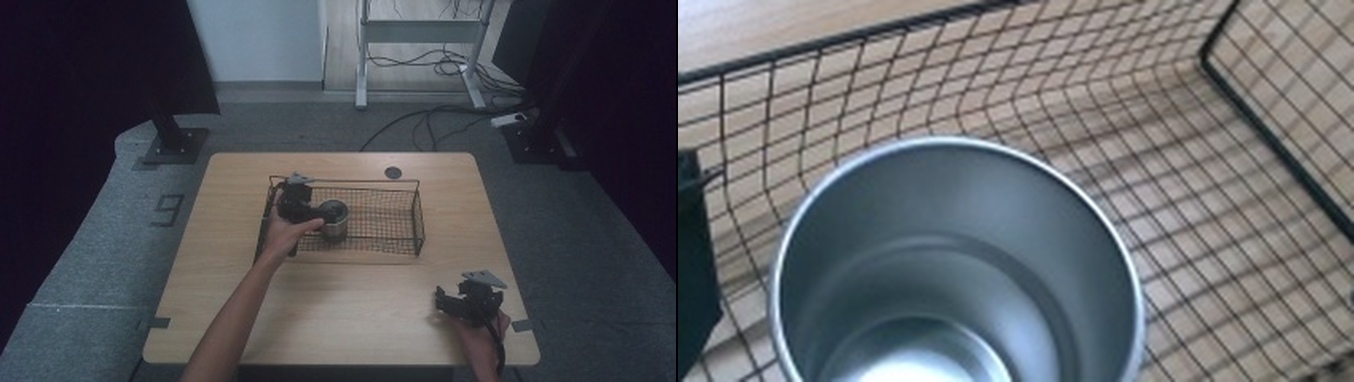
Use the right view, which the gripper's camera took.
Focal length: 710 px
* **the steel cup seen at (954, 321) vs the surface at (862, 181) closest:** The surface at (862, 181)
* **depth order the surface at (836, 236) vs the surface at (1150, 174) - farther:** The surface at (1150, 174)
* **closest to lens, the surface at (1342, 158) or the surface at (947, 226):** The surface at (947, 226)
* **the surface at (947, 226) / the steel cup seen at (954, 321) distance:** 3.4 cm
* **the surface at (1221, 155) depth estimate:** 31.4 cm
